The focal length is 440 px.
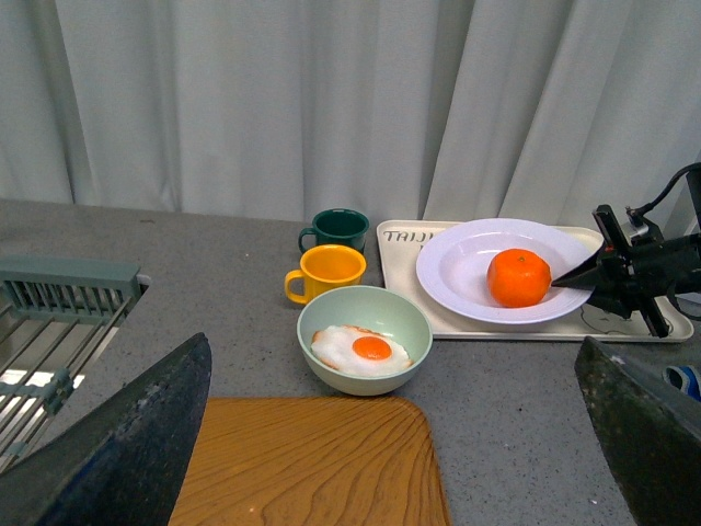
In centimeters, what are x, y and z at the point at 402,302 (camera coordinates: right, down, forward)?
(5.8, 3.7, 48.0)

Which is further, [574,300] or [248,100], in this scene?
[248,100]

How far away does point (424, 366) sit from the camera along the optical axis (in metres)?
0.477

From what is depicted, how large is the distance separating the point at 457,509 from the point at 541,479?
8.3 cm

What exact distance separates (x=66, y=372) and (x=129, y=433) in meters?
0.489

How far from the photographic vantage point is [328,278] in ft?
1.765

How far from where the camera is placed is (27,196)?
0.740 m

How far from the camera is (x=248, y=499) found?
33.2cm

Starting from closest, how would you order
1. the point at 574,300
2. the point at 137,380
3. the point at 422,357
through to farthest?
1. the point at 137,380
2. the point at 422,357
3. the point at 574,300

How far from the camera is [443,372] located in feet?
1.544

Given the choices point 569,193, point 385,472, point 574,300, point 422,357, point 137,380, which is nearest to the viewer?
point 137,380

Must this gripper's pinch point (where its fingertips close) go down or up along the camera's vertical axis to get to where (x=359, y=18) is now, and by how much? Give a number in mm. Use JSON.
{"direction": "up", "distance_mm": 342}

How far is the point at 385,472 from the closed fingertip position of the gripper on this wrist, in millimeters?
295

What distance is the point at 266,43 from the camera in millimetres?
578

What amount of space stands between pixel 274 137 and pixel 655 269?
51.4 cm

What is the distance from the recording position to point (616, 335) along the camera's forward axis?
1.748 ft

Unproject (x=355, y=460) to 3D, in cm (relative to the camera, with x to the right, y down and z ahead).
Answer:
(0.5, 16.0, 36.4)

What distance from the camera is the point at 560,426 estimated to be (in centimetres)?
41.8

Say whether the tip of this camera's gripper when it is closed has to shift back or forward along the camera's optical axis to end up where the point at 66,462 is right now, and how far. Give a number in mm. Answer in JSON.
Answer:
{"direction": "back", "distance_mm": 40}

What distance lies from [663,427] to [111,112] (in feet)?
2.432

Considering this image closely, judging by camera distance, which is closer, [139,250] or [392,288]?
[392,288]

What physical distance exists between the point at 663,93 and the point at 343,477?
2.108 feet

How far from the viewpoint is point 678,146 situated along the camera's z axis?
62.9cm

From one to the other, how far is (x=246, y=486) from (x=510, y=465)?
22.6 centimetres

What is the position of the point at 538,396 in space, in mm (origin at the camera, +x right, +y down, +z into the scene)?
(195, 131, 450)

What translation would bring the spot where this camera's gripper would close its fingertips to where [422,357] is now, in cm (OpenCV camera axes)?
(5.7, 6.3, 30.2)

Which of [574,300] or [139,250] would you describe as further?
[139,250]
